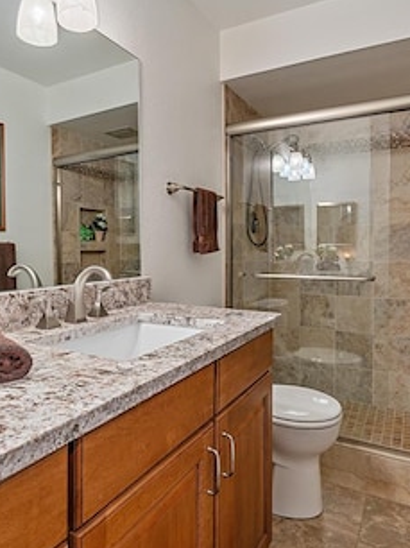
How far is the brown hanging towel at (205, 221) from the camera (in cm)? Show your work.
Edges: (205, 189), (205, 254)
Real size ≈ 32.5 cm
Size in the image = 254 - 189 = 65 px
Focal length ≈ 410 px
Depth = focal length × real size / size in the image = 410 × 32.5 / 65 = 205.0 cm
